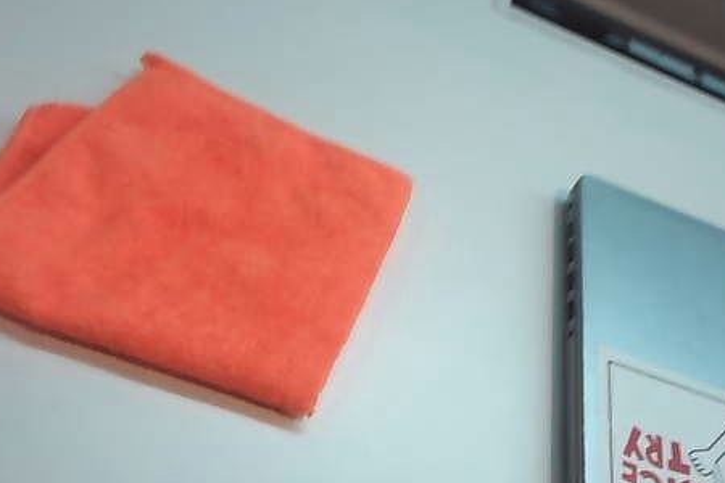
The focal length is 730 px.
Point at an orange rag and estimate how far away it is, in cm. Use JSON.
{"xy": [166, 226], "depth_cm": 32.1}
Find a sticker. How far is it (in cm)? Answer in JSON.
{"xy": [682, 467], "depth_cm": 34.5}
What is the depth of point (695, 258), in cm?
44.4
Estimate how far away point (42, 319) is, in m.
0.280
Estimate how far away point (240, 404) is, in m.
0.301
